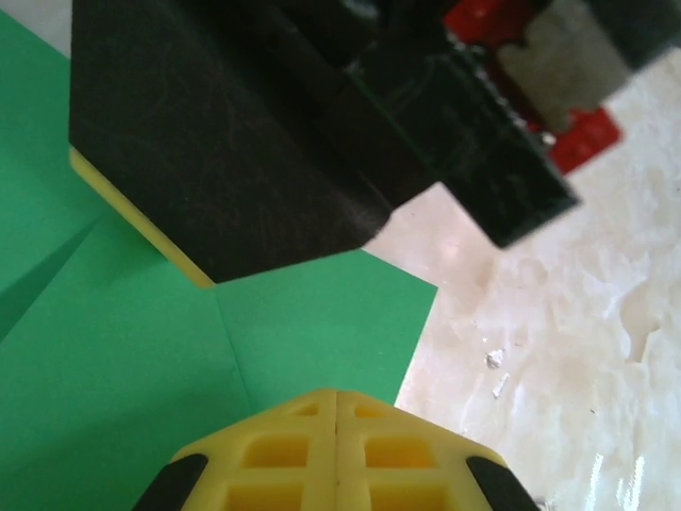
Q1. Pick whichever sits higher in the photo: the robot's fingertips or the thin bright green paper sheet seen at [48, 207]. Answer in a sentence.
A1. In the photo, the thin bright green paper sheet seen at [48, 207] appears higher than the robot's fingertips.

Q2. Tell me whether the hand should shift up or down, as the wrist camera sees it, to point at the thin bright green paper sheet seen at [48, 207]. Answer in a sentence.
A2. Move the hand up.

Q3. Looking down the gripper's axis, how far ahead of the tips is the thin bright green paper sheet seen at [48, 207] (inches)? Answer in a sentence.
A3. It's 1 inch.

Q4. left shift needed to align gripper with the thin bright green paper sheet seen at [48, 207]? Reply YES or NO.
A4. YES

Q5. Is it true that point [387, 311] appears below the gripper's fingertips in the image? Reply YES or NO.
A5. NO.

